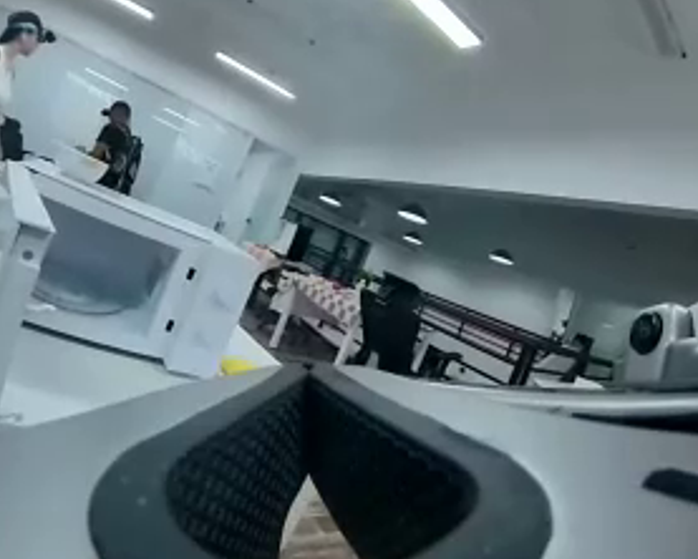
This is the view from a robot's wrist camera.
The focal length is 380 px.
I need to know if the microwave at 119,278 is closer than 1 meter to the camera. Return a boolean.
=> True
